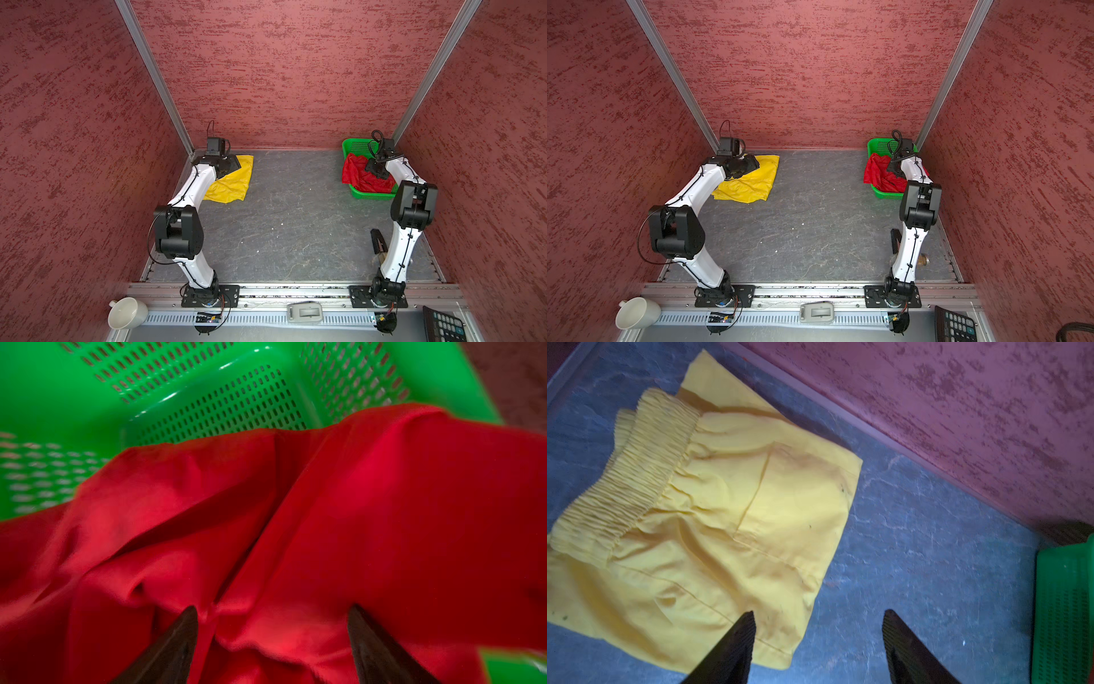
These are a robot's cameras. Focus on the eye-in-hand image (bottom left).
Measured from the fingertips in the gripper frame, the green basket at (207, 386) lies 6 cm left, 10 cm up and 16 cm forward.
